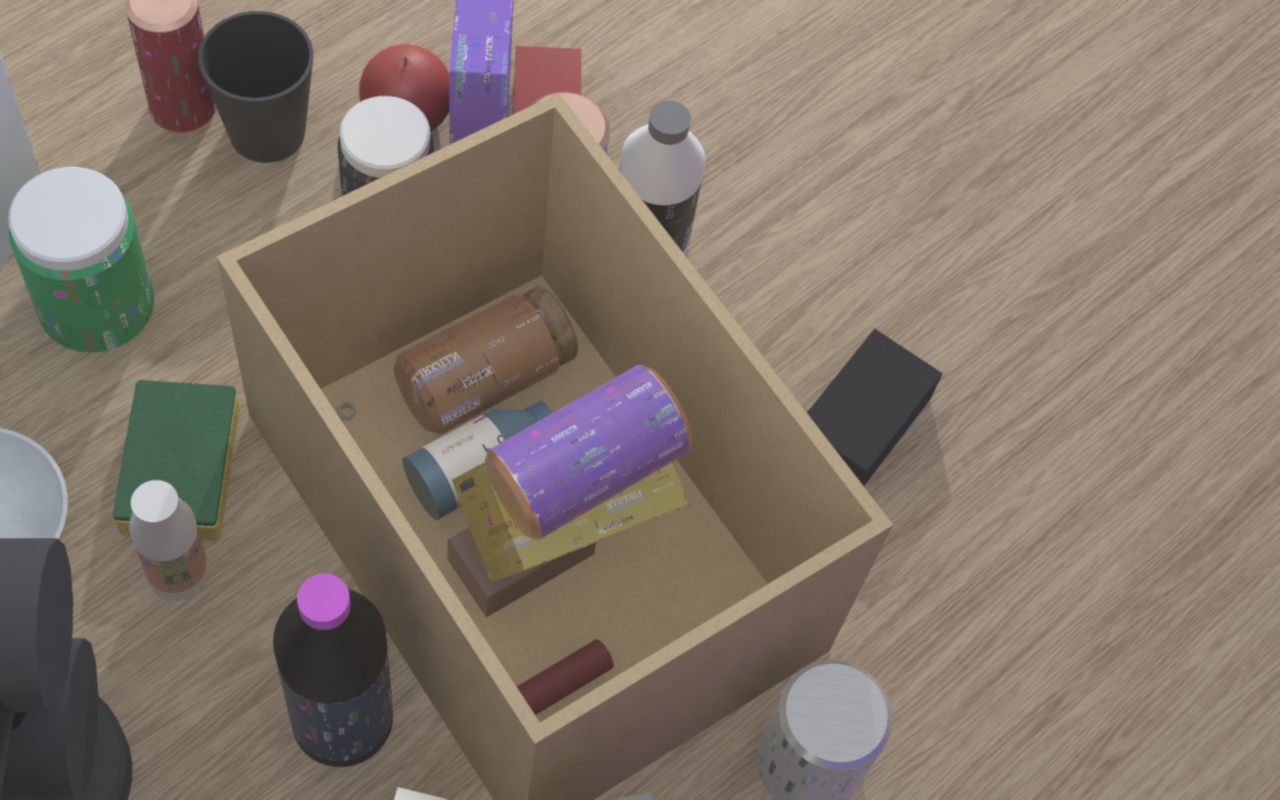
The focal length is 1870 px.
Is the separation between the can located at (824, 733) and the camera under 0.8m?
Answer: Nope
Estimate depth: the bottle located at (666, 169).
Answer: Its depth is about 1.37m.
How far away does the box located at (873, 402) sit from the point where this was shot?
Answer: Roughly 1.39m.
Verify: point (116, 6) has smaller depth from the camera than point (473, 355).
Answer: Nope
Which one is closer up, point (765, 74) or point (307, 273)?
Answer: That's point (307, 273).
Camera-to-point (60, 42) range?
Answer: Looks like 1.54m.
